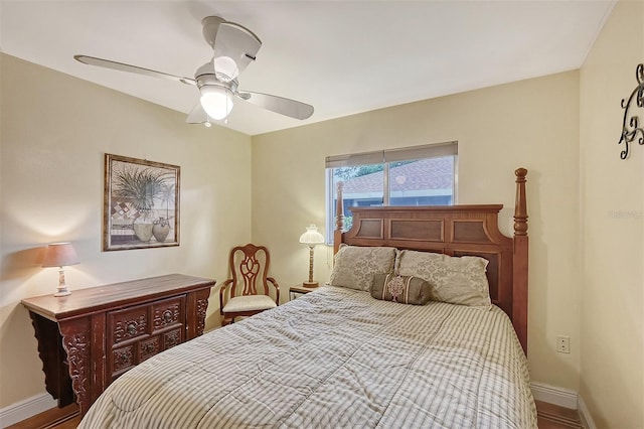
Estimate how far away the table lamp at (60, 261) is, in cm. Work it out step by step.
Opposite edges: (69, 241), (54, 295)
Physical span ≈ 39.2 cm
Apparent span = sqrt((69 - 54)^2 + (295 - 241)^2) = 56 px
Focal length ≈ 290 px
Distance from the camera = focal length * physical span / apparent span = 290 * 39.2 / 56 = 203.0 cm
